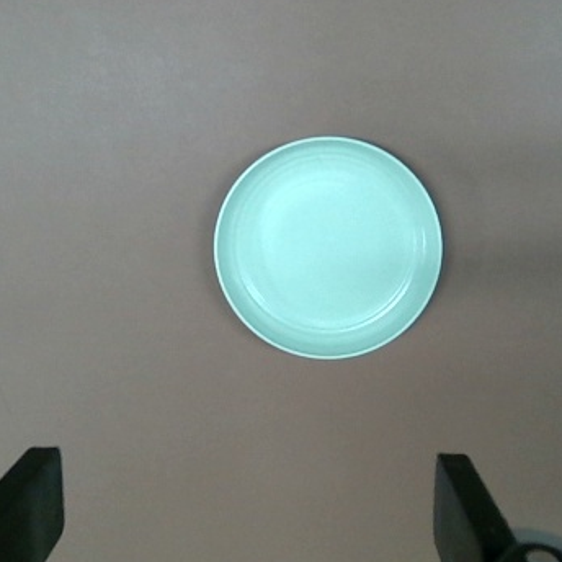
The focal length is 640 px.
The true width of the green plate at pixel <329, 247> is 20 cm.
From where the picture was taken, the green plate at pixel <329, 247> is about 58 cm away.
